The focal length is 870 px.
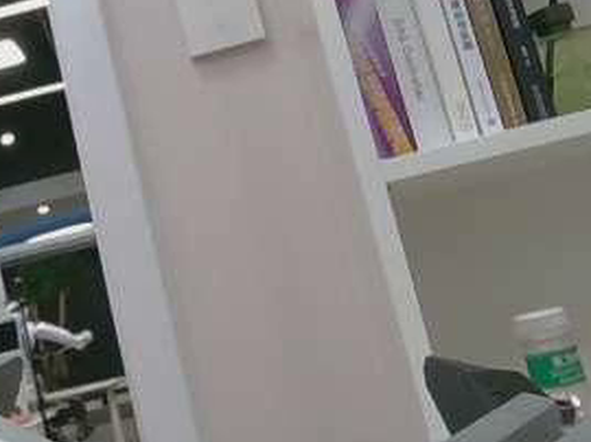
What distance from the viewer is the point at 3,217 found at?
6277mm

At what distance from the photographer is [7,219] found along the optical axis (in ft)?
20.597

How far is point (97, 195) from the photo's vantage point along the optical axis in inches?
35.76

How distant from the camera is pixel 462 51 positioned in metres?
0.743

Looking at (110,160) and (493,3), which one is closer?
(493,3)

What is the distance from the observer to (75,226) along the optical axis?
619.7 cm

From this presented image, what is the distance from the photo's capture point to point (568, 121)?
2.250 feet

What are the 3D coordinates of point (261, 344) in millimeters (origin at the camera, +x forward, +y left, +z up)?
(905, 38, -128)

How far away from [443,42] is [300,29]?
9.23 inches

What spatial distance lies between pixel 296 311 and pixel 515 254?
23.0 cm

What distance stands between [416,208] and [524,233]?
4.34 inches

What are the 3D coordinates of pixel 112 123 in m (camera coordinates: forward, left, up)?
(0.909, 0.198, 0.105)

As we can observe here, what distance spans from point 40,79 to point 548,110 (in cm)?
616.9

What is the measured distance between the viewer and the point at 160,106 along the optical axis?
924 millimetres

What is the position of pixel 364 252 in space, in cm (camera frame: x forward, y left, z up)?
(91.3, -6.8, -3.2)

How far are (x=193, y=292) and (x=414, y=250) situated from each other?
233 mm

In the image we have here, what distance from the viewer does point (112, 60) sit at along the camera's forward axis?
3.037 feet

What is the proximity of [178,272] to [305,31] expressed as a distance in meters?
0.294

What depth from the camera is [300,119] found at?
927mm
